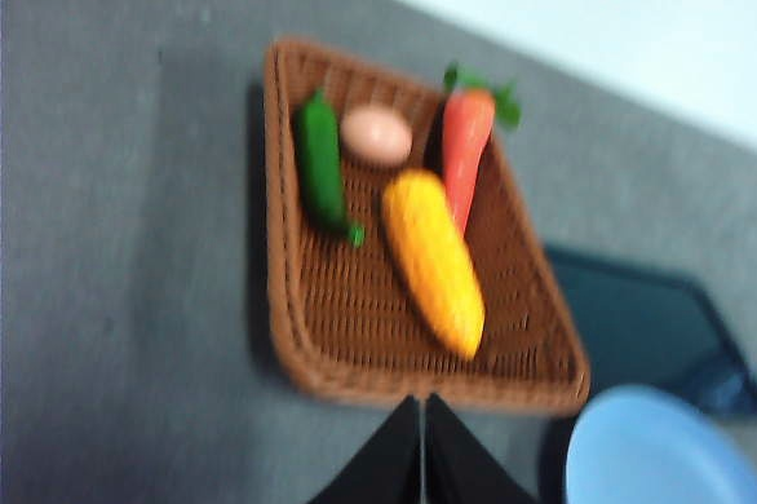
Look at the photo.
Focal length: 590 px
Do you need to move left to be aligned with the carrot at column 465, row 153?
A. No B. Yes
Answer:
A. No
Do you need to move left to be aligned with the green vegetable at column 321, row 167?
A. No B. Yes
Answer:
B. Yes
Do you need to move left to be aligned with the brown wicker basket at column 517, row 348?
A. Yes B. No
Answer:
B. No
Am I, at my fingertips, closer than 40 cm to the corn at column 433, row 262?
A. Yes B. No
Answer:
A. Yes
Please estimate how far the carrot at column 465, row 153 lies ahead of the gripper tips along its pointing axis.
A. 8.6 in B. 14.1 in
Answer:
B. 14.1 in
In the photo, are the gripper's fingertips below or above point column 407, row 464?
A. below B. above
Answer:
B. above
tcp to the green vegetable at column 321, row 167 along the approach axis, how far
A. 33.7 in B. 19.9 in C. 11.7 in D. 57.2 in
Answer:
C. 11.7 in
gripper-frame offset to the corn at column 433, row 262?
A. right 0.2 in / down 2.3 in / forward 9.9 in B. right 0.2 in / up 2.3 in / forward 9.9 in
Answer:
A. right 0.2 in / down 2.3 in / forward 9.9 in
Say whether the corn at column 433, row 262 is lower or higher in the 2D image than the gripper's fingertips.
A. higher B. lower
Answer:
A. higher
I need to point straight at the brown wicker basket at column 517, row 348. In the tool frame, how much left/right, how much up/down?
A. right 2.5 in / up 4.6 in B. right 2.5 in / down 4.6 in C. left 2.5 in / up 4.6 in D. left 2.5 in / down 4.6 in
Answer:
B. right 2.5 in / down 4.6 in
